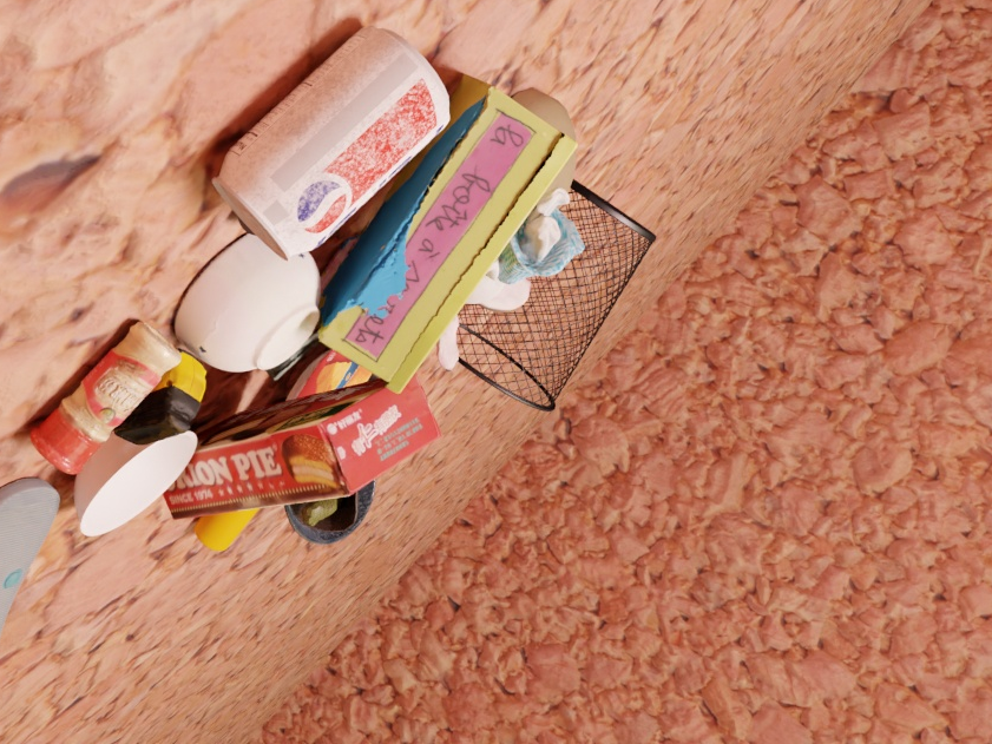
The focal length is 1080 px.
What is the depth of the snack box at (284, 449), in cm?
87.6
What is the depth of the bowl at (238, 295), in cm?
77.9
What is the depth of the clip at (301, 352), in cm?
95.3
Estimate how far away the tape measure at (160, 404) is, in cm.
75.3
